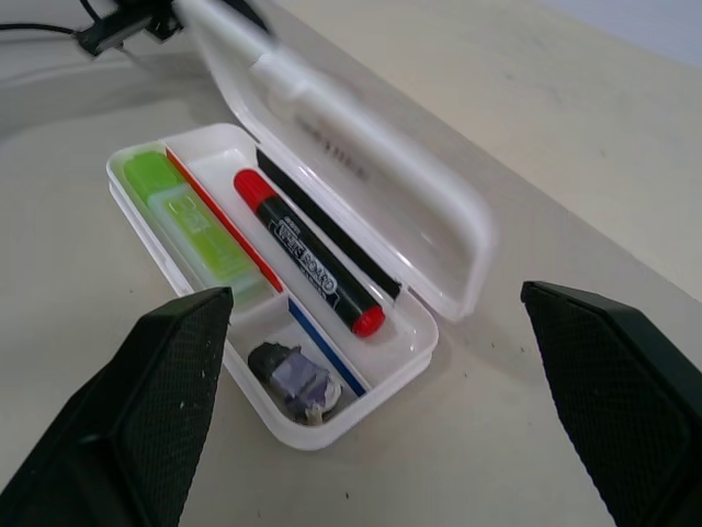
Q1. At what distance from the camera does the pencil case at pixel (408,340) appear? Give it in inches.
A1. The pencil case at pixel (408,340) sits about 8.2 inches away.

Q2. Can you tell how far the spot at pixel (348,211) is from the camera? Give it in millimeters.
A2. Somewhere near 236 millimeters.

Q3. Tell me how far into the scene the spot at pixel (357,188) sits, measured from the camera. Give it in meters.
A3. 0.231 meters or so.

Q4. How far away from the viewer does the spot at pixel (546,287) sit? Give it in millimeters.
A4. Its depth is about 95 millimeters.

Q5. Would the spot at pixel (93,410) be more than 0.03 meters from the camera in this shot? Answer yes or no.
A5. yes

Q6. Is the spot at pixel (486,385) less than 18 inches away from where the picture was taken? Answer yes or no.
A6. yes

